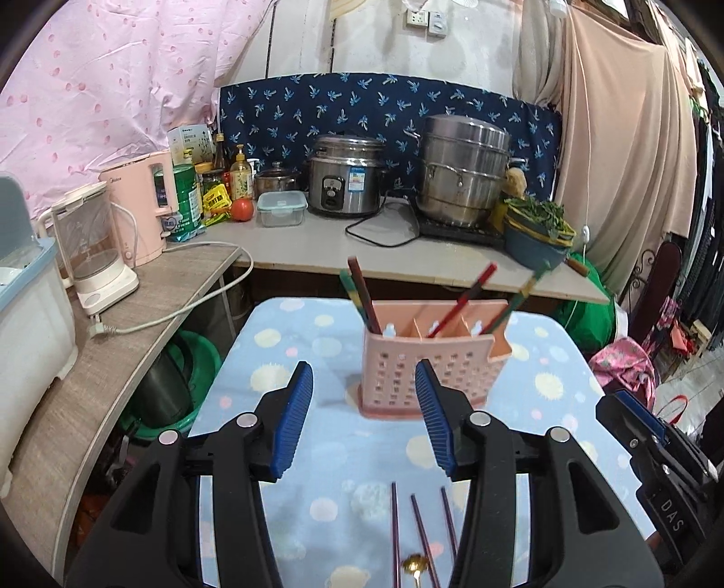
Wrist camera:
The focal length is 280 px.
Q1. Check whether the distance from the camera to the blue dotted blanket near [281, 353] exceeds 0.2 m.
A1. Yes.

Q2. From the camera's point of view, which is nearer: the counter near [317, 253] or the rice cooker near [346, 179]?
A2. The counter is in front.

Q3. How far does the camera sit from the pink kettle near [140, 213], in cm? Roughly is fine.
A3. I'd estimate 45 cm.

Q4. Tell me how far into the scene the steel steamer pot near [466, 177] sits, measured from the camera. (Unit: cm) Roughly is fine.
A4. I'd say 66 cm.

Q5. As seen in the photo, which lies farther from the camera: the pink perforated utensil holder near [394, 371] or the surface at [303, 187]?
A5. The surface at [303, 187] is deeper.

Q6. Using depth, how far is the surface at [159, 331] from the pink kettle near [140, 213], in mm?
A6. My estimate is 317 mm.

